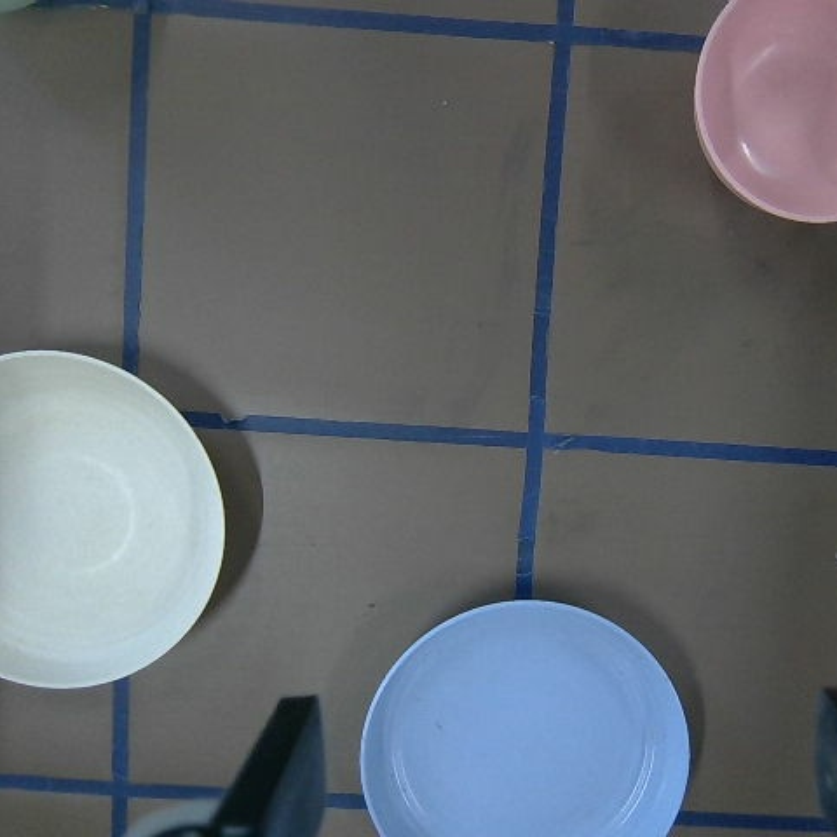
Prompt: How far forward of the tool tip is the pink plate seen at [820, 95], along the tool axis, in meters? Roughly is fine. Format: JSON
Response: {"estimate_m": 0.34}

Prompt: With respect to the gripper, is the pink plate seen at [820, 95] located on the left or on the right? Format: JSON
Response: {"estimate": "right"}

